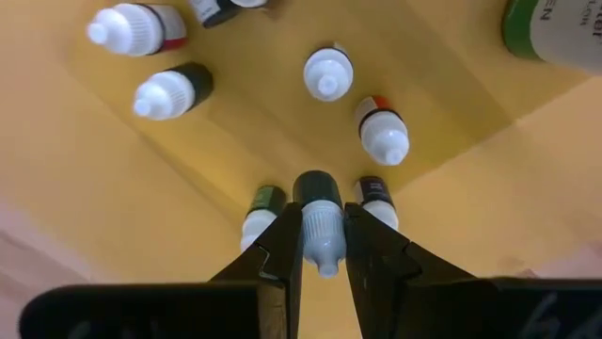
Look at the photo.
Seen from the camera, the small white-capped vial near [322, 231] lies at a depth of 10 cm.
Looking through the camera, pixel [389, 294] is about 7 cm away.
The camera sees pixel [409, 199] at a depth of 17 cm.
